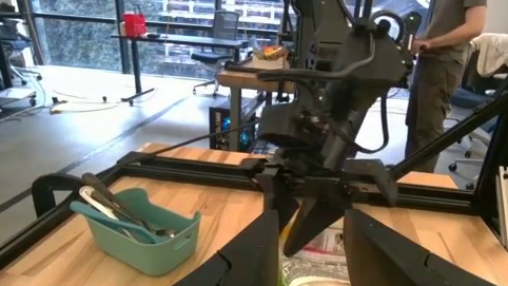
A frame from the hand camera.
Input: If the end effector travels 20 centimeters straight along where it's pointed, does it stop short of the teal tray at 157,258? Format: JSON
Output: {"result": true}
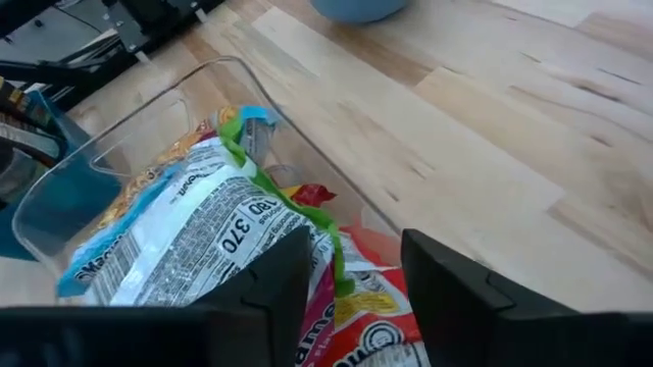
Input: If the end effector travels 4 centimeters straight along where it's pointed, does it stop short of the packet at 144,188? Format: JSON
Output: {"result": true}
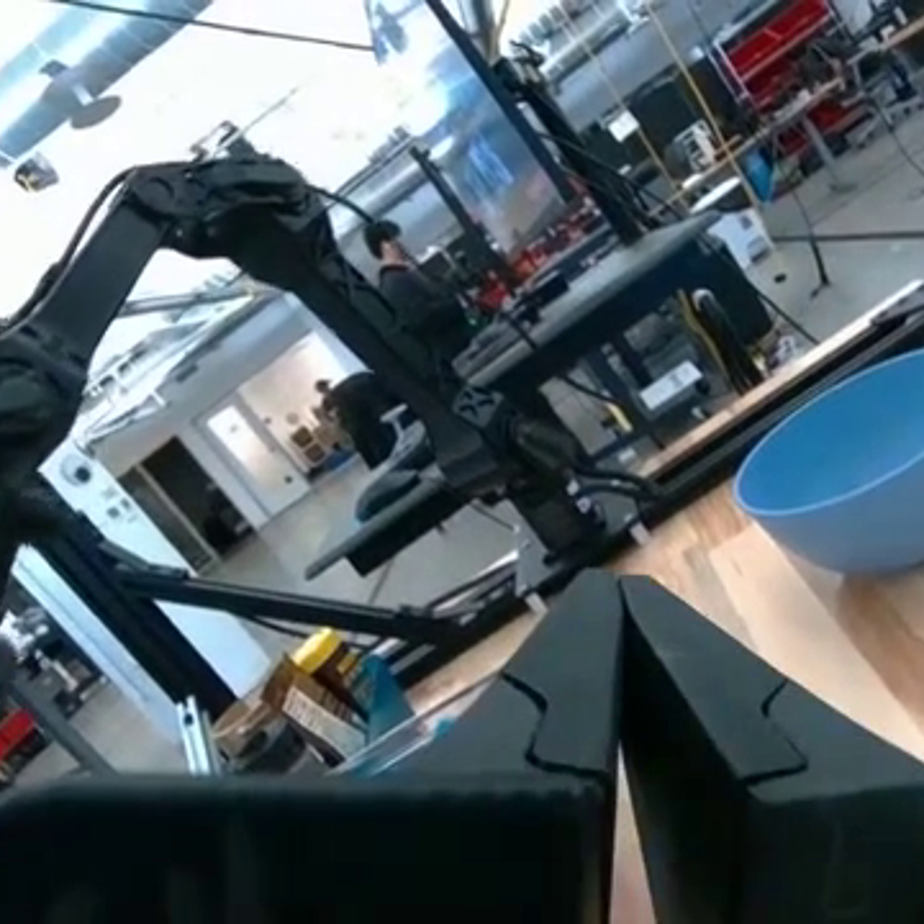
Input: If the end effector travels 11 centimeters straight along where it's pointed, does it stop short of the blue bowl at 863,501? Format: JSON
Output: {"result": true}
